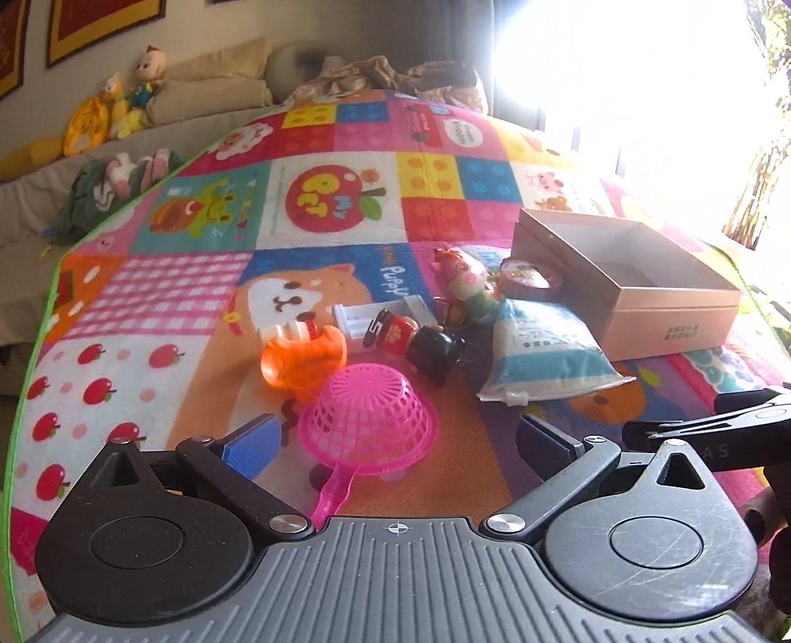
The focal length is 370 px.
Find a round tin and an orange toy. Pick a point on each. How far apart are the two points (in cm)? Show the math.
Round tin: at (528, 279), depth ≈ 29.2 cm
Orange toy: at (301, 360), depth ≈ 22.9 cm
Gap in the image plane ≈ 17.9 cm
Depth gap = 29.2 − 22.9 = 6.3 cm
Distance = √(gap in the image plane² + depth gap²) = √(17.9² + 6.3²) = 19.0 cm
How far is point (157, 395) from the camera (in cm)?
22.3
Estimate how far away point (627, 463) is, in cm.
8.1
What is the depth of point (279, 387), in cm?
22.5
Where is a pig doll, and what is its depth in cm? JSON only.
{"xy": [462, 277], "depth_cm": 27.9}
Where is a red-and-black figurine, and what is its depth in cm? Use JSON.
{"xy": [417, 341], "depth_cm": 24.3}
